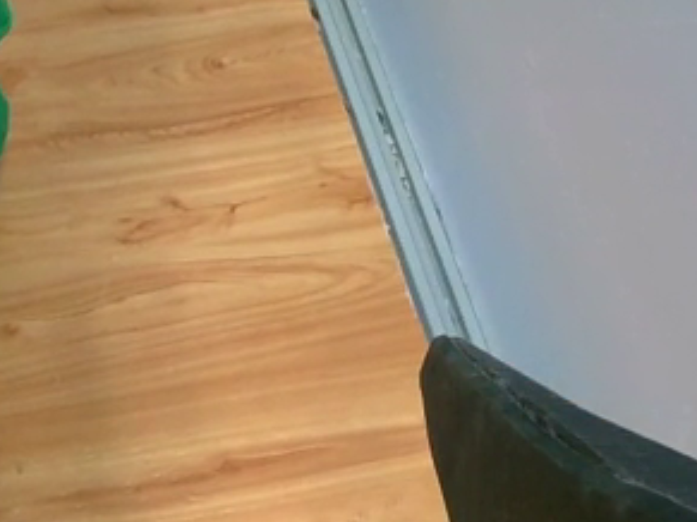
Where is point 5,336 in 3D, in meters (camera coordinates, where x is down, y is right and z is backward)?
(0.048, -0.215, -0.562)

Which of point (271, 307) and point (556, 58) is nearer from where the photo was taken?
point (556, 58)

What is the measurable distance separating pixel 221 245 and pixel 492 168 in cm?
18.4

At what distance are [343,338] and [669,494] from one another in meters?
0.53

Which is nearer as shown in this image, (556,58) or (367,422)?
(556,58)

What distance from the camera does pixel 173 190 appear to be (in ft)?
2.08

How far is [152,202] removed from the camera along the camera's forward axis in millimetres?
627

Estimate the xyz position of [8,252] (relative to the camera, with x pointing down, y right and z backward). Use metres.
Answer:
(-0.005, -0.223, -0.587)

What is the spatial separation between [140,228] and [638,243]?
306mm

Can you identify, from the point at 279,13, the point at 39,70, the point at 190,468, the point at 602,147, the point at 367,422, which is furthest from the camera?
the point at 279,13

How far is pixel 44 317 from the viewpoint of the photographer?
57.4cm

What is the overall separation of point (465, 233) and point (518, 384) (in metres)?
0.56

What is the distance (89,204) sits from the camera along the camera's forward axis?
0.61 metres

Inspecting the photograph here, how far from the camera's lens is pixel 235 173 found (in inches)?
25.64

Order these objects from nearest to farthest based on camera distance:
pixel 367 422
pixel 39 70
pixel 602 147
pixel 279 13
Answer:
pixel 602 147 → pixel 367 422 → pixel 39 70 → pixel 279 13

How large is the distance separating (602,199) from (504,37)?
129mm

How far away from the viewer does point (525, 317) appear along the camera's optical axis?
626 mm

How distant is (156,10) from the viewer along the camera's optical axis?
0.70 m

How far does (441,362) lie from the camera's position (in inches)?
5.77

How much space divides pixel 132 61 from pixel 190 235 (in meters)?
0.15

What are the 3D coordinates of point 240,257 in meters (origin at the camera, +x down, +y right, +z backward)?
(-0.003, -0.073, -0.624)

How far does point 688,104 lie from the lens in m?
0.45

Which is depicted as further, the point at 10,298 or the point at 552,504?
the point at 10,298
